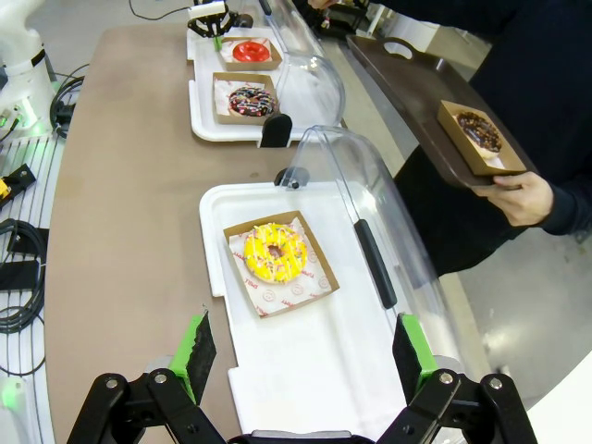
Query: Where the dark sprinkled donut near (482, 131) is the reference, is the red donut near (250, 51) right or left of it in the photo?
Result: Left
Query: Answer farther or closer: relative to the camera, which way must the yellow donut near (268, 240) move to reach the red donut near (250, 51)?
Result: Farther
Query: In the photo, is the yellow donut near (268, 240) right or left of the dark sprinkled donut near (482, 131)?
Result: Left
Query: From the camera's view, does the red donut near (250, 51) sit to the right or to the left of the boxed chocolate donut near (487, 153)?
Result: Left
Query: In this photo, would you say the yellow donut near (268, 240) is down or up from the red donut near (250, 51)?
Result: Down
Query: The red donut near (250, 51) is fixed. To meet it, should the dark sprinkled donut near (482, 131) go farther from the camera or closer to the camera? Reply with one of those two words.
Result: Farther
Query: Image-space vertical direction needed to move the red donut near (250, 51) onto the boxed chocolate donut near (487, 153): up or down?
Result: Down
